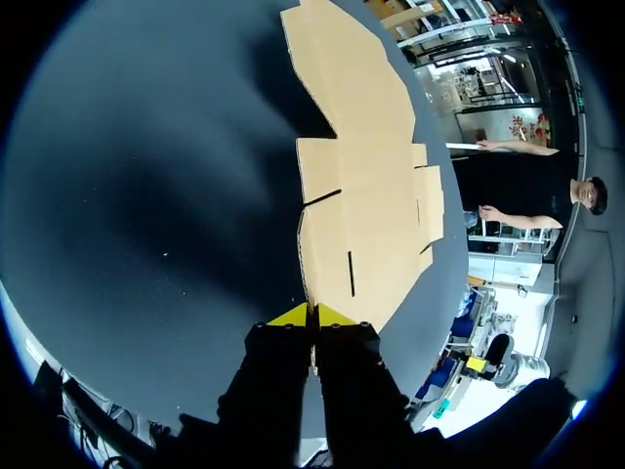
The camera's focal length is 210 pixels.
In terms of depth, which comes first from the camera: the spot at (457,315) or the spot at (207,116)?
A. the spot at (207,116)
B. the spot at (457,315)
A
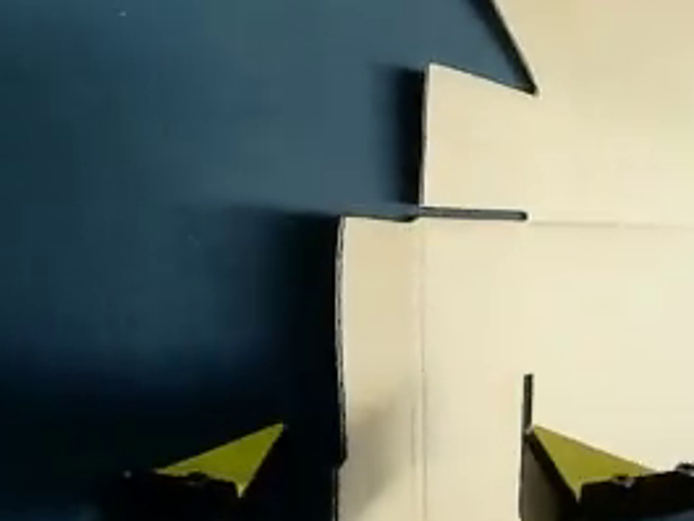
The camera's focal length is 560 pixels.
In terms of depth, which comes first from the camera: the spot at (514,61) or the spot at (64,346)?
A. the spot at (514,61)
B. the spot at (64,346)
B
